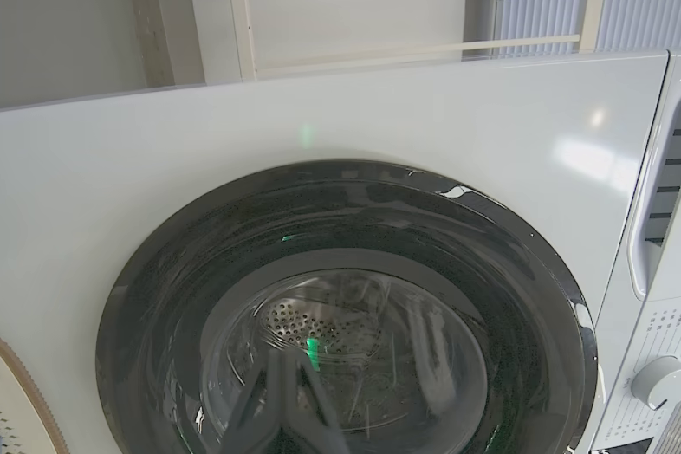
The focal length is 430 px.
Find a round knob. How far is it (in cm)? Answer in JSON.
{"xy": [663, 382], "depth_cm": 38.1}
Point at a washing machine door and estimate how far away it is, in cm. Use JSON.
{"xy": [346, 365], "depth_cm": 46.5}
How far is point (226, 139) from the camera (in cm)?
30.5
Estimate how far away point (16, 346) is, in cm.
42.6
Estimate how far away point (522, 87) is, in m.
0.28
